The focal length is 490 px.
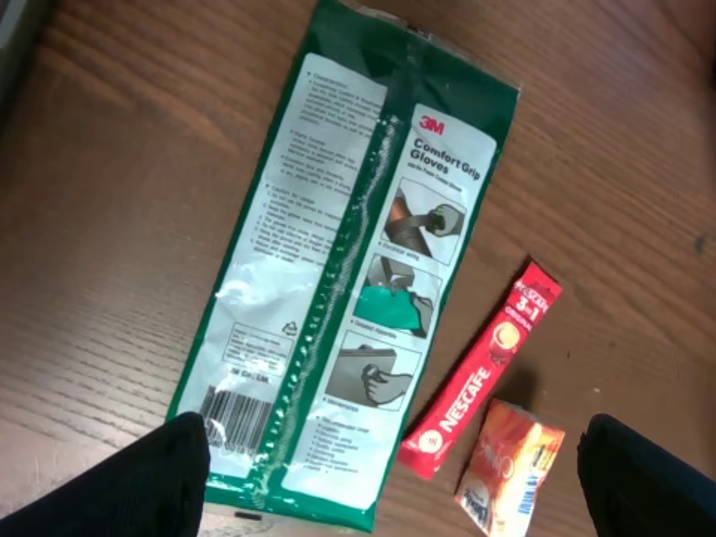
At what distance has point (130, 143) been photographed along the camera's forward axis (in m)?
0.269

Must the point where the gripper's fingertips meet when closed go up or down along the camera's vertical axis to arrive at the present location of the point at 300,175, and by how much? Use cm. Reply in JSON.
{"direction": "up", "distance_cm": 8.7}

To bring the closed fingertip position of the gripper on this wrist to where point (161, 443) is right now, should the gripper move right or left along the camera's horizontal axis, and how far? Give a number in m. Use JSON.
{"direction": "left", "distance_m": 0.038}

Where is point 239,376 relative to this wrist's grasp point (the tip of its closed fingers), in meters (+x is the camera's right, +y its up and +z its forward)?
(-0.071, -0.026, 0.179)

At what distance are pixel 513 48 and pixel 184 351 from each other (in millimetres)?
282

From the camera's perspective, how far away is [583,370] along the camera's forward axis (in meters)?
0.340

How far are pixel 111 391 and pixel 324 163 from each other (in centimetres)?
17.3

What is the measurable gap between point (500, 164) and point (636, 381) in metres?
0.195

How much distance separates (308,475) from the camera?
282mm

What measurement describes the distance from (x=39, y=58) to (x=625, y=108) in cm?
36.6

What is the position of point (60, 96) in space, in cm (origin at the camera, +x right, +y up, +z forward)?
(-15.4, 9.0, 26.1)

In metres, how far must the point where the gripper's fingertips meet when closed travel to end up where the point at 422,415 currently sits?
0.229

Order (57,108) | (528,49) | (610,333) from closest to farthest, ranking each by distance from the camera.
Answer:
1. (57,108)
2. (528,49)
3. (610,333)

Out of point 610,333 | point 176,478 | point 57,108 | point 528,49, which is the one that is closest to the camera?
point 176,478

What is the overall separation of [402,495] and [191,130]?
0.849 ft

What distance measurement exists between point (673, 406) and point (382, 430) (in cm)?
24.2

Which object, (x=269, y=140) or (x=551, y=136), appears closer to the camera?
(x=269, y=140)

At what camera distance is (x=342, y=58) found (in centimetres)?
28.3

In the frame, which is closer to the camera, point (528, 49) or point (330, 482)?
point (330, 482)

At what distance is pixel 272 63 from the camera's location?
28.3 cm

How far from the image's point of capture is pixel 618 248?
34.2 centimetres

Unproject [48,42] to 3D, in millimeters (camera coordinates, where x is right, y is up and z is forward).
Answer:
(-159, 116, 259)

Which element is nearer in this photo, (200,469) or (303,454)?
(200,469)

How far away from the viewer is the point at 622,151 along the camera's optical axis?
33.8cm

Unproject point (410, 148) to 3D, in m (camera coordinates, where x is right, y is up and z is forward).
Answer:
(0.032, 0.071, 0.286)

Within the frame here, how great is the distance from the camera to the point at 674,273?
35.4cm

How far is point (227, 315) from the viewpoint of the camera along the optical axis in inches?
10.78
